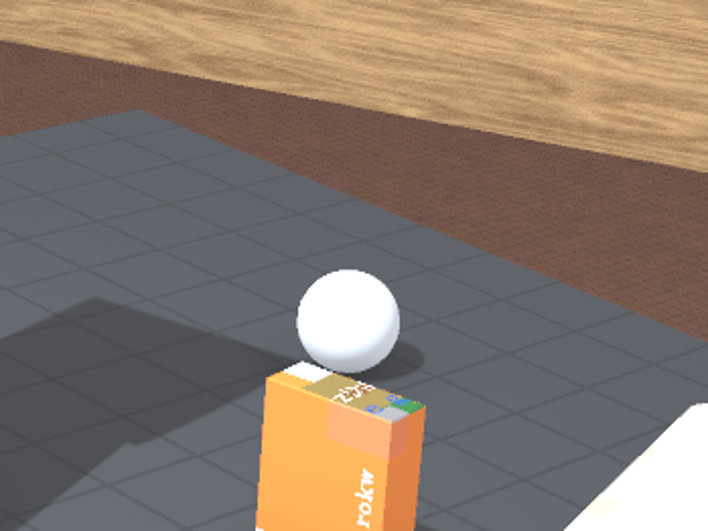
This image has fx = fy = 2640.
Query: how far is it the box at (339, 479) to the spot at (313, 521)
Reply in plain English.
Result: I get 3 cm.
Query: how far is it the ball at (347, 321) to the spot at (274, 454)
Reply in plain English.
Result: I get 21 cm.
Query: how far is it the spot at (366, 463) to the spot at (274, 525)
Reply in plain English.
Result: I get 7 cm.
Query: how far is it the spot at (252, 367) to the spot at (248, 396)
Reply in plain English.
Result: I get 4 cm.
Query: Is the box at (339, 479) less than 90 cm from the camera?
Result: No.
